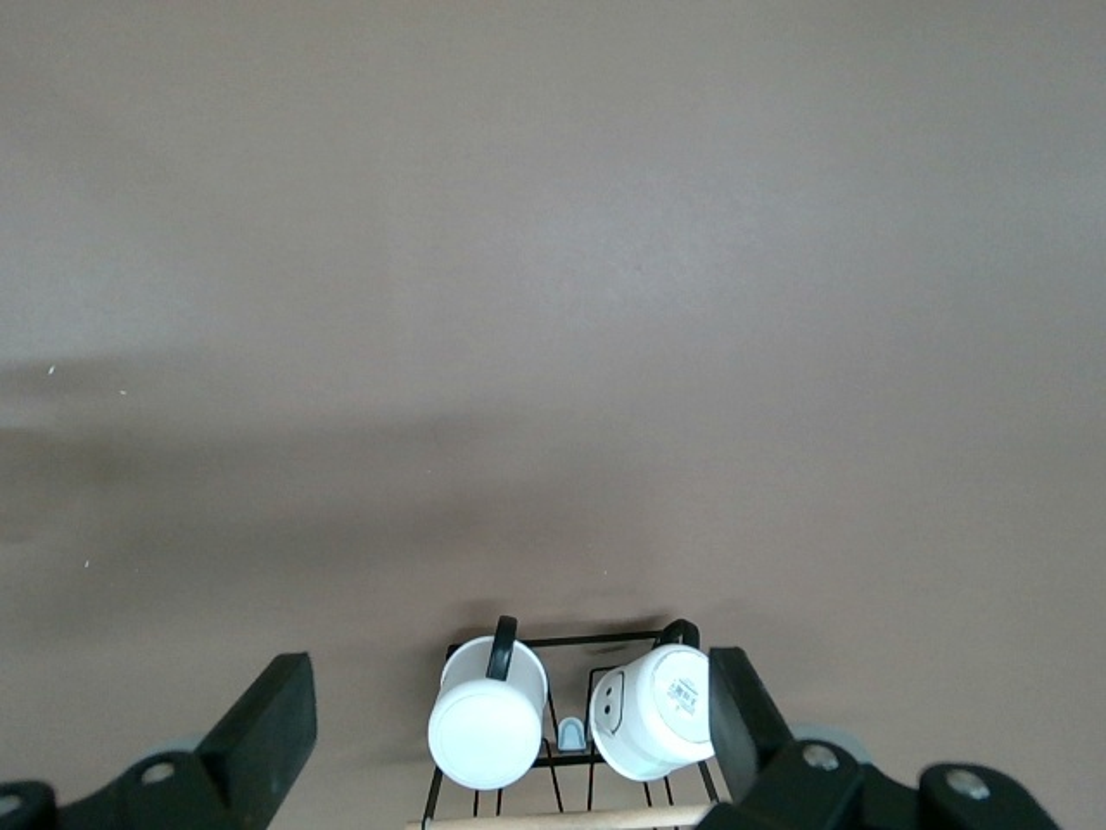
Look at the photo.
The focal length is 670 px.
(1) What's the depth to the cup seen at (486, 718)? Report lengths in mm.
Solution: The cup seen at (486, 718) lies at roughly 512 mm from the camera.
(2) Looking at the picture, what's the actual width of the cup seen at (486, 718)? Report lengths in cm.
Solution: The width across the cup seen at (486, 718) works out to 8.5 cm.
